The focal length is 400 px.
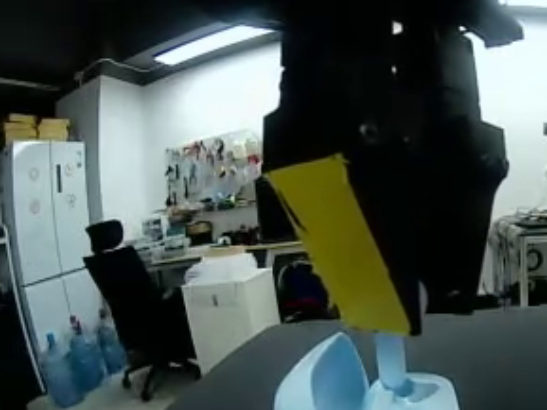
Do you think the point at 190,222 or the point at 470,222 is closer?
the point at 470,222

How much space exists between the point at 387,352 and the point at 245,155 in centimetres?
342.5

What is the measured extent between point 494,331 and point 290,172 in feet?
1.66

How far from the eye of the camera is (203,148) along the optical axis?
366.8 centimetres

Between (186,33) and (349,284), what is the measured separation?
3827mm

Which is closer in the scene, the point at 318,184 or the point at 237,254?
the point at 318,184

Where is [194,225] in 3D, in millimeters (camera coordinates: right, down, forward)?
(-722, 158, 3569)

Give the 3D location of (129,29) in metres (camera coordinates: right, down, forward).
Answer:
(-1.436, -1.614, 3.268)

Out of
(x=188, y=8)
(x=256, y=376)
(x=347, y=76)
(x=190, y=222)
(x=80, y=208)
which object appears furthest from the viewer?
(x=190, y=222)

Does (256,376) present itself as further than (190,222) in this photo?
No

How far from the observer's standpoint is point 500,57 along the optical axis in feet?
8.65

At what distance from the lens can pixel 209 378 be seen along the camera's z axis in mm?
486

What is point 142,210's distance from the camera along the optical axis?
390.4 centimetres

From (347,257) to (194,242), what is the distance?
11.617 feet

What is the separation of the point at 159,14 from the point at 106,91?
919 millimetres

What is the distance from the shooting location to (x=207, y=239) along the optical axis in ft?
11.62

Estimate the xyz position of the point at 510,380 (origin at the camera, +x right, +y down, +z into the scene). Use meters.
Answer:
(0.228, 0.173, 0.315)

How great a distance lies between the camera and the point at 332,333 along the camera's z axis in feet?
1.92

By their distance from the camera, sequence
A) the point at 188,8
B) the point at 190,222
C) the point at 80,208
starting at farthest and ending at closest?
the point at 190,222 > the point at 80,208 > the point at 188,8

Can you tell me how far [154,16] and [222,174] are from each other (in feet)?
5.25

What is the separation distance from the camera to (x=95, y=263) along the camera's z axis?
2178 millimetres

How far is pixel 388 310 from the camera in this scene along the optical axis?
2.89 inches

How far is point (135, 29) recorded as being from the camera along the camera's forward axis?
10.752 ft
